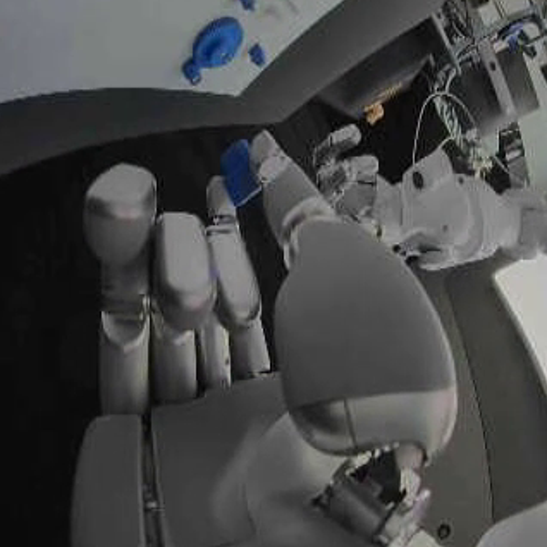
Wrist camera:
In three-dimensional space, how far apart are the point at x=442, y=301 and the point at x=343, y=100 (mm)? About 1724 mm apart.
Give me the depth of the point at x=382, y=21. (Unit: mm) Somewhere near 340 mm.
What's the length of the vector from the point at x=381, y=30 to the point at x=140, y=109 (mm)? Roughly 529 mm in a straight line.
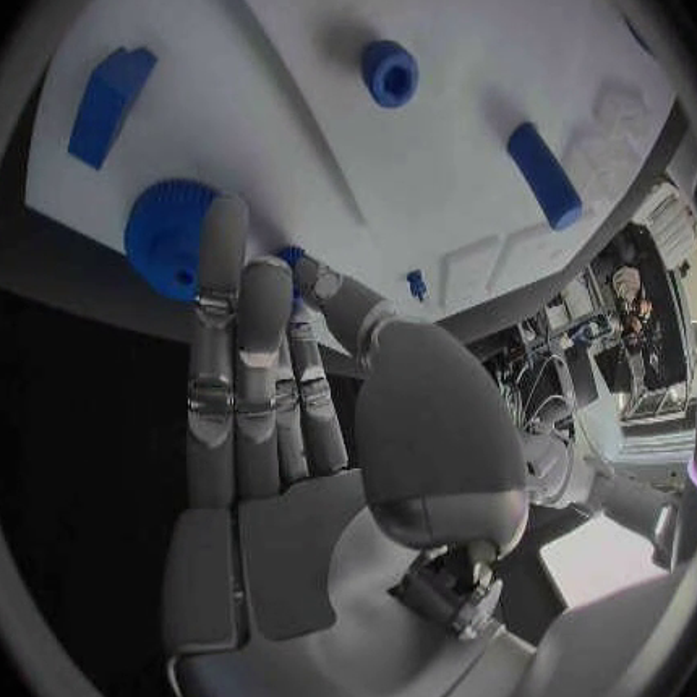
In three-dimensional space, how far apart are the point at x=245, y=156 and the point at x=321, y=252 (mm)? About 69 mm apart.
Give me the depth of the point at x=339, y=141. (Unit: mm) Somewhere near 63 mm.
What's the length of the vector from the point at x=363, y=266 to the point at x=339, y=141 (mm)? Roughly 94 mm in a straight line.
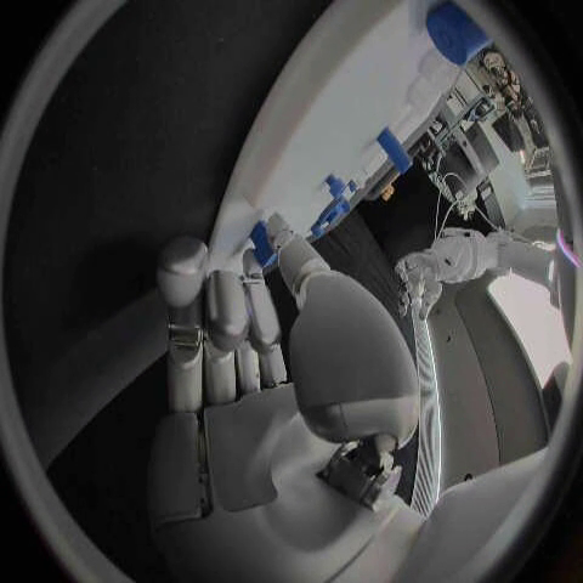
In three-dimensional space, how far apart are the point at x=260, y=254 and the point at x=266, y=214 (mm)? About 27 mm apart.
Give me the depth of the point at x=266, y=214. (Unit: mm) Somewhere near 125 mm.
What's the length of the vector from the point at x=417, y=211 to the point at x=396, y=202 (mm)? Roughly 384 mm in a straight line.
